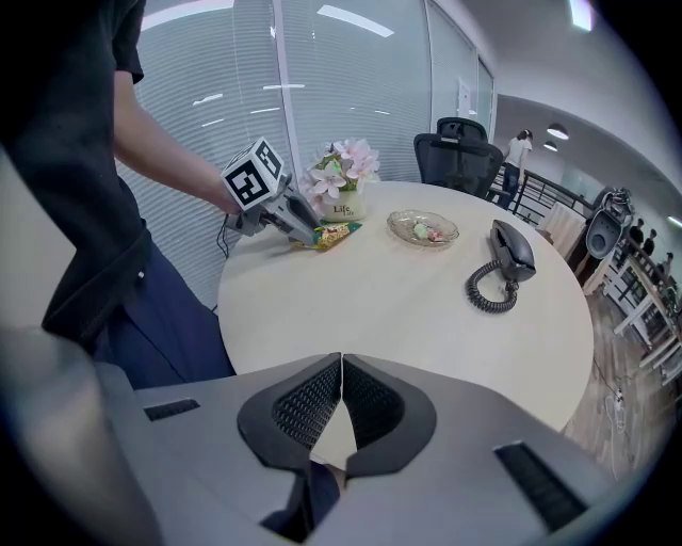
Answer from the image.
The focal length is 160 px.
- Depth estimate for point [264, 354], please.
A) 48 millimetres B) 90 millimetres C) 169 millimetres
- C
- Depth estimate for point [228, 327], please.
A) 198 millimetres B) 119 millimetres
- A
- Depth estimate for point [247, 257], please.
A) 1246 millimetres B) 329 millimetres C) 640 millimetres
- B
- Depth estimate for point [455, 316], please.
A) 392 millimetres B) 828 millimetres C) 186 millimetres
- C
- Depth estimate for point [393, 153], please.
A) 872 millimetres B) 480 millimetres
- A
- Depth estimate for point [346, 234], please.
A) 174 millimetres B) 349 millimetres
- B
